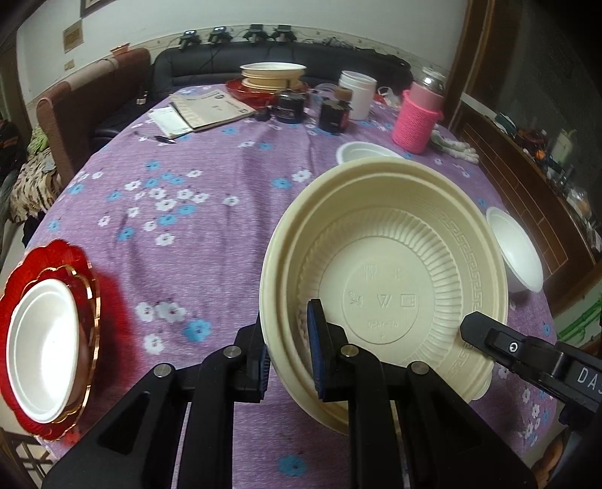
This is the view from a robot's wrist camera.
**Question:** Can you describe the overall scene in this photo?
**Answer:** A gripper is at a table covered with a purple floral cloth, with a large cream bowl at its fingers. Bowls, dark jars, papers and a pink-covered bottle are spread around the table. A dark sofa stands against the wall behind it.

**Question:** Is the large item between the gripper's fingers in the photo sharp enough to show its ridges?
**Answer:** Yes, the ridges are clear

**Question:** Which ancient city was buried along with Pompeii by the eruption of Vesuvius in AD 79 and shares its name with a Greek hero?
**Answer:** Herculaneum

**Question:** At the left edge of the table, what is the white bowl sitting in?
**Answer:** A red dish with gold trim

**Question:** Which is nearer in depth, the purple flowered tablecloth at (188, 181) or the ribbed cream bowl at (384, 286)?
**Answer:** The ribbed cream bowl.

